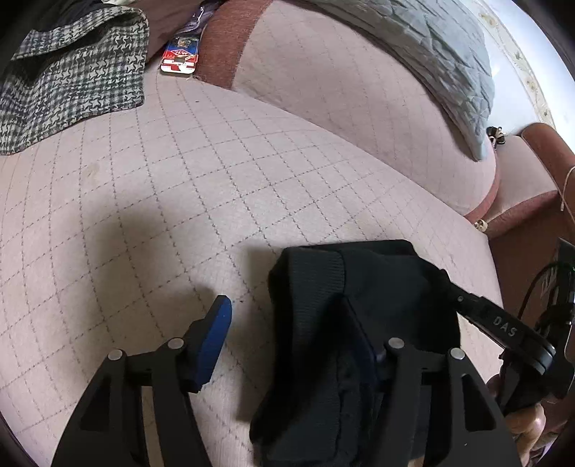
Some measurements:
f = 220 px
camera range to the spot at pixel (278, 204): 20.1 cm
depth of the spot at pixel (185, 270): 14.0 cm
the pink sofa seat located at (180, 187) depth estimate: 16.7 cm
